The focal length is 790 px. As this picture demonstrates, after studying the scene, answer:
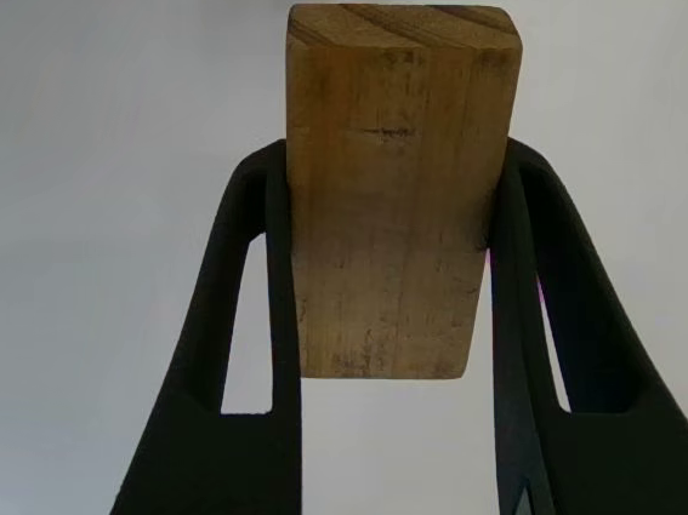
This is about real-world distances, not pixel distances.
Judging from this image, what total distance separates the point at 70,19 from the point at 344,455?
219 millimetres

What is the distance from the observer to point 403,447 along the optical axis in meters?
0.359

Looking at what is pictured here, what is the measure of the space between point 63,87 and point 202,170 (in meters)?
0.052

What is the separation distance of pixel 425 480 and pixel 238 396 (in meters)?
0.106

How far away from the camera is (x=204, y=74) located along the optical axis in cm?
24.5

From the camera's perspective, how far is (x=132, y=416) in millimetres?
320

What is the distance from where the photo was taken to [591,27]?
0.258 metres

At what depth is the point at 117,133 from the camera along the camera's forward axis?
0.251m

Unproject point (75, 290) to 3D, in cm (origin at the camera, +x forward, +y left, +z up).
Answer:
(28.2, 9.8, -1.2)

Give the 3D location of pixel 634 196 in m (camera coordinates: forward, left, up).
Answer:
(0.299, -0.109, 0.023)

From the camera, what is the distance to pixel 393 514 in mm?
384

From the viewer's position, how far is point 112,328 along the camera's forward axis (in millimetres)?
295

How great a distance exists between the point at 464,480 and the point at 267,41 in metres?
0.234

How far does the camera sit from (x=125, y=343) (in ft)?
0.982

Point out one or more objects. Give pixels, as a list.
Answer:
- brick [398,183]
